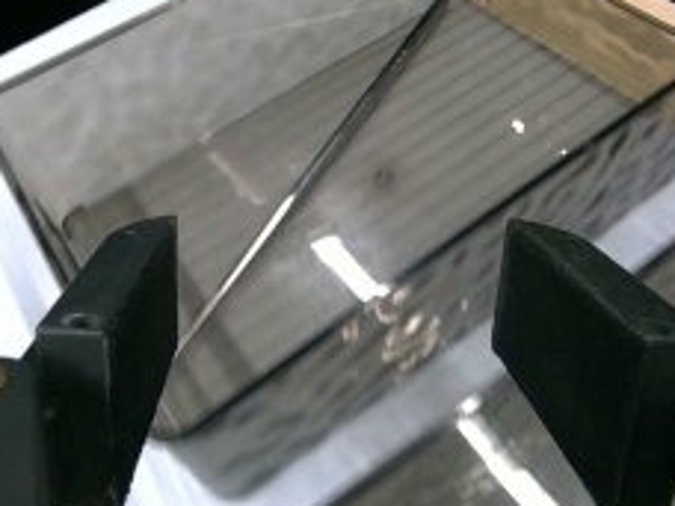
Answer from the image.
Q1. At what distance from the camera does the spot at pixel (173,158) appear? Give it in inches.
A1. It's about 11.8in away.

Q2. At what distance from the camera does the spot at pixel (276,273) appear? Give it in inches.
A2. It's about 10.3in away.

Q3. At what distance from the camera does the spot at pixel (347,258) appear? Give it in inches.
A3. It's about 10.4in away.

